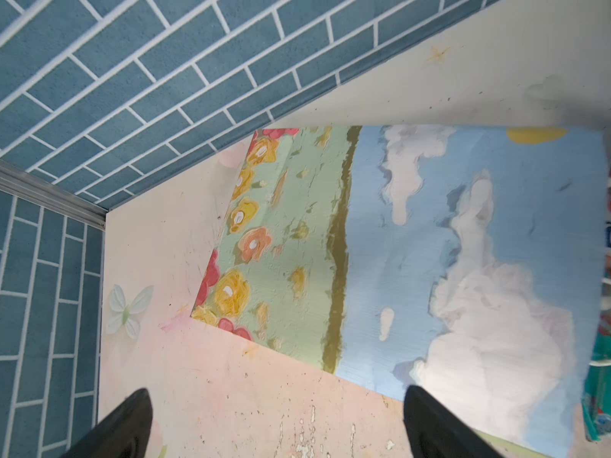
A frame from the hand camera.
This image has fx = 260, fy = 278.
Prompt: Tell me how far into the scene pixel <298, 142> sits, measured from the camera. Use a full sentence.
Response: The camera sees pixel <298, 142> at a depth of 27.3 centimetres.

Prompt: Where along the depth axis is the table @ <236, 396>, counting from the camera? Use a full sentence.
Response: Looking through the camera, the table @ <236, 396> is about 31.6 centimetres away.

Prompt: Distance of pixel <270, 51> from the lens? Use a full sentence.
Response: Seen from the camera, pixel <270, 51> lies at a depth of 38.8 centimetres.

Prompt: Distance of pixel <304, 443> from camera < 10 centimetres? (yes/no)
Response: no

